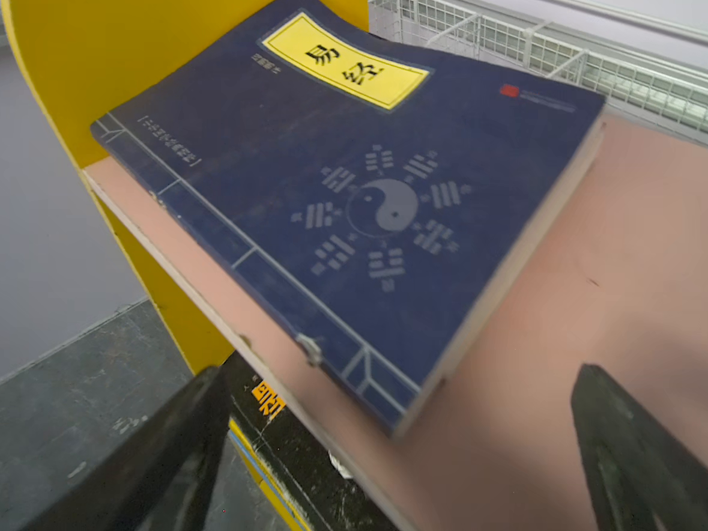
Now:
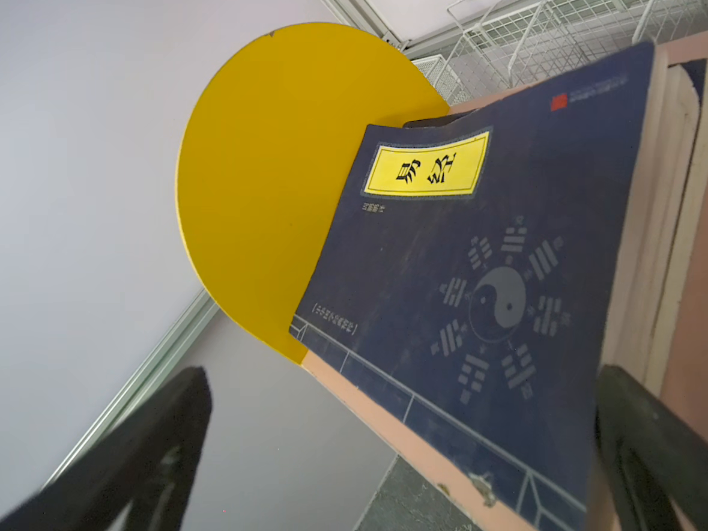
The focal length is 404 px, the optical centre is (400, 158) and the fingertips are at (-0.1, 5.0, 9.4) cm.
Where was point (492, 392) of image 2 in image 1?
[350, 274]
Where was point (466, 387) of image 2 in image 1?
[322, 261]
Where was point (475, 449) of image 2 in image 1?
[314, 314]
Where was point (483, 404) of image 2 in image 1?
[336, 281]
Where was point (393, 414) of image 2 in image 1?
[217, 257]
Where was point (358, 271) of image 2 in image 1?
[221, 112]
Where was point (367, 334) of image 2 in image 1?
[213, 173]
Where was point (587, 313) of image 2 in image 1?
[477, 251]
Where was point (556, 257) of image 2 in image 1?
[459, 198]
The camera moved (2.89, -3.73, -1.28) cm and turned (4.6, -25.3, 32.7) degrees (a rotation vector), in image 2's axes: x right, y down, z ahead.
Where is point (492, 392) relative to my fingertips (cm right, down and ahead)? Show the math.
Match in image 1: (350, 274)
Lens distortion: small
Corrected for the turn = (350, 274) rotated by (-4.6, 25.3, -32.7) degrees = (616, 276)
Disparity in x = 616 - 492 = 124 px
Pixels from centre = 616 - 400 = 216 px
Depth = (focal length · move right - pixels from centre · move ahead) / disparity = (404 · 2.89 - 216 · (-1.28)) / 124 = (1167.56 - (-276.48)) / 124 = 1444.04 / 124 = 11.6 cm
Right of the camera ≈ 2.7 cm
Down from the camera ≈ 6.3 cm
From the fingertips = (right, down, depth) - fingertips = (2.7, 6.3, 11.6) - (-0.1, 5.0, 9.4) = (2.8, 1.3, 2.2) cm
Between the fingers? no
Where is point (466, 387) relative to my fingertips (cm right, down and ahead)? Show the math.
Match in image 1: (322, 261)
Lens distortion: small, but non-square pixels can throw off triangulation
Estimated depth ≈ 12.8 cm
Right of the camera ≈ 2.1 cm
Down from the camera ≈ 6.8 cm
From the fingertips = (right, down, depth) - fingertips = (2.1, 6.8, 12.8) - (-0.1, 5.0, 9.4) = (2.2, 1.8, 3.4) cm
Between the fingers? no
